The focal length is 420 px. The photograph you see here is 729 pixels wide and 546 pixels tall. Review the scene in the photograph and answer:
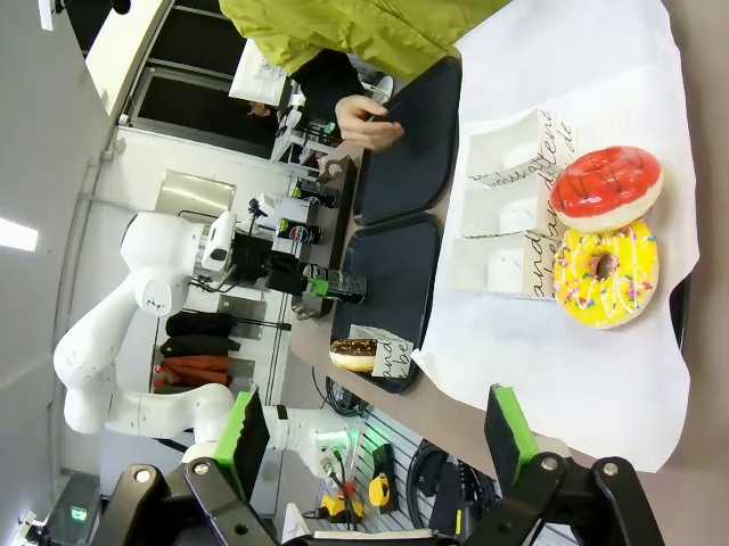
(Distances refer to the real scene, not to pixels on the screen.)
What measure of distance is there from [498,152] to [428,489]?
1.829 feet

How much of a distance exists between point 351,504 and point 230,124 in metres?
3.91

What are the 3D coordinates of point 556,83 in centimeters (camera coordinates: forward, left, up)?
(34.9, -19.8, 20.2)

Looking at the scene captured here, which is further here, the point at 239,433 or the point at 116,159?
the point at 116,159

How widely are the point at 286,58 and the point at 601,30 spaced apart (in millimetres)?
541

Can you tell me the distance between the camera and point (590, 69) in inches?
12.17

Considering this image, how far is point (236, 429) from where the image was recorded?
0.383 ft

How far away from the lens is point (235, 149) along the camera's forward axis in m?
3.92

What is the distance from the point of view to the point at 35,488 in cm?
259.9

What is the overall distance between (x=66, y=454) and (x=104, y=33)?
14.146 ft

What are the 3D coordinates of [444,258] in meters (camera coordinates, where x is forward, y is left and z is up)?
(0.458, -0.097, 0.030)

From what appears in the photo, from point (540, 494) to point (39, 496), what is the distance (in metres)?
4.41

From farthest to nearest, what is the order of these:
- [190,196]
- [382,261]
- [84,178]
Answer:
1. [190,196]
2. [84,178]
3. [382,261]

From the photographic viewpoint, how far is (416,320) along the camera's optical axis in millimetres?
547

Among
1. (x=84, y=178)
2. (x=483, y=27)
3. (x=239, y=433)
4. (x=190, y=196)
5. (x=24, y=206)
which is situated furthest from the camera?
(x=190, y=196)

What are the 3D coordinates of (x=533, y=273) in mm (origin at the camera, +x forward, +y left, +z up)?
(328, -147, 10)

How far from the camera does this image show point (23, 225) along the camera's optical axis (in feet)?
7.01

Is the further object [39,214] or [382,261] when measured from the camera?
[39,214]

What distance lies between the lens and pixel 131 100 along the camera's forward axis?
11.463ft

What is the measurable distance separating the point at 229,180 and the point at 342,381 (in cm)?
360.5

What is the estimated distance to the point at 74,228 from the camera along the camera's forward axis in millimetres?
3172

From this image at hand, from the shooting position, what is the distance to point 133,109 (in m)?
3.51
